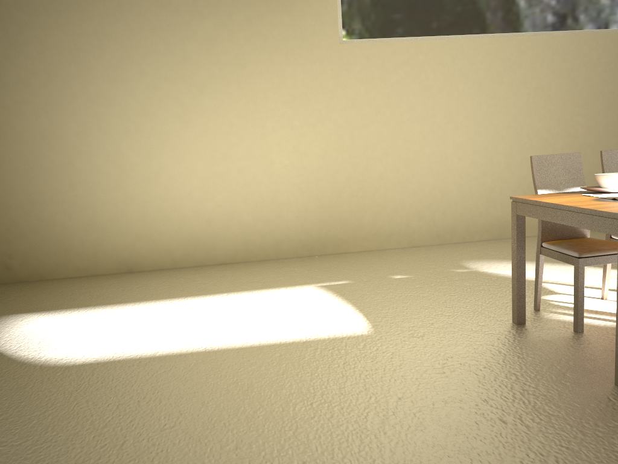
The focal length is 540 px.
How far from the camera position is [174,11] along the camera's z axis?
17.3ft

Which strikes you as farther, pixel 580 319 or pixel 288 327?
pixel 288 327

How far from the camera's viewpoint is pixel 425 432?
7.05 feet

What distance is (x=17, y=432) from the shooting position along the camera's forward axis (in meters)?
2.37

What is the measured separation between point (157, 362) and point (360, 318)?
1.35 meters

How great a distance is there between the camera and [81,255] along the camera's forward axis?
550 centimetres

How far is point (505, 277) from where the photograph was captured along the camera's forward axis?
443 centimetres

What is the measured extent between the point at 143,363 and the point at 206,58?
341 centimetres

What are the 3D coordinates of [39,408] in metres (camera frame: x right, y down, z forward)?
(-1.30, 0.85, 2.59)

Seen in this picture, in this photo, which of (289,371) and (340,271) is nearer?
(289,371)

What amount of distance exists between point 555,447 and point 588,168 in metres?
4.94

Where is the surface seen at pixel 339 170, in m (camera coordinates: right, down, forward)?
(0.33, -0.66, 5.73)

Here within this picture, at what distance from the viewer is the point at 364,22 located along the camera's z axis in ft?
18.6

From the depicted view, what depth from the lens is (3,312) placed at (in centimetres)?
438

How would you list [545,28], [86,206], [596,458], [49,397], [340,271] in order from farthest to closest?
[545,28]
[86,206]
[340,271]
[49,397]
[596,458]

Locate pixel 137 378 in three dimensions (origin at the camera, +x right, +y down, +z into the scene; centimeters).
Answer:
(-92, 78, 287)

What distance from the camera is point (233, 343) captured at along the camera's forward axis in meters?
3.30

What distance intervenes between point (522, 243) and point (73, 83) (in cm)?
441

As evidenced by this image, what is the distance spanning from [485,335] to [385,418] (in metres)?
1.15

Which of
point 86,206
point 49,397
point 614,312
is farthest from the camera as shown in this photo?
point 86,206

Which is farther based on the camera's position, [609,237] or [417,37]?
[417,37]

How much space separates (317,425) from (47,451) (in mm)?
1111

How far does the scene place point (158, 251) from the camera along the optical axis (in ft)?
18.4
